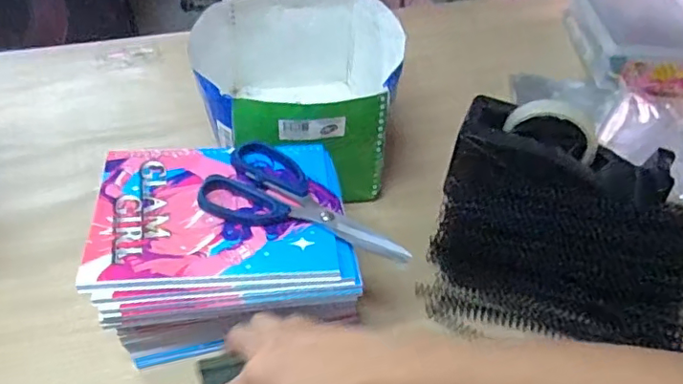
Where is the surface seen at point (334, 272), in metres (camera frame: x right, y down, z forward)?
(-0.006, 0.062, 0.429)

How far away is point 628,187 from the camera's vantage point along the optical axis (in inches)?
22.57

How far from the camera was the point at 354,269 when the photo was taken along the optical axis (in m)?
0.440

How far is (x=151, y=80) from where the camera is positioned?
0.780m

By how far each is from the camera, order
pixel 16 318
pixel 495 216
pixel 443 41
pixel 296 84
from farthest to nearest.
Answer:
pixel 443 41, pixel 296 84, pixel 495 216, pixel 16 318

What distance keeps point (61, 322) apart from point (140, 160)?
0.167m

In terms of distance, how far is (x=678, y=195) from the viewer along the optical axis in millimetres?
626

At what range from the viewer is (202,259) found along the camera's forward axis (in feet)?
1.396

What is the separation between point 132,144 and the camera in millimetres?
690

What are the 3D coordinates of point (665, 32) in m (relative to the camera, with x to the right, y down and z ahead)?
(0.502, -0.247, 0.931)

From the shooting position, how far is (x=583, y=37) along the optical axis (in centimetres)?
88.7

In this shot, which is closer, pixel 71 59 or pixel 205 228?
pixel 205 228

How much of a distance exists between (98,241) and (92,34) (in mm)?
2035

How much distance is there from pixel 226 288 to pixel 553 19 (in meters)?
0.827

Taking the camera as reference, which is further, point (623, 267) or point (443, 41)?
point (443, 41)

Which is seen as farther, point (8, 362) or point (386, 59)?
point (386, 59)

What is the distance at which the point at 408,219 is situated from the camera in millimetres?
610

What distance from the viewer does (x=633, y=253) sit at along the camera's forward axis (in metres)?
0.532

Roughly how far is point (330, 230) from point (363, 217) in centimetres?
17.4

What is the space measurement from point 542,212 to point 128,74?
57.6 cm

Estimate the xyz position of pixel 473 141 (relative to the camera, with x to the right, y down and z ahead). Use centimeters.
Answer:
(13.5, -5.1, 59.4)

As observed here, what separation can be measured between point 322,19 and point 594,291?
0.429 metres

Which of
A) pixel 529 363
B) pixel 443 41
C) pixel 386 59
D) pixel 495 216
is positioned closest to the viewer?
pixel 529 363
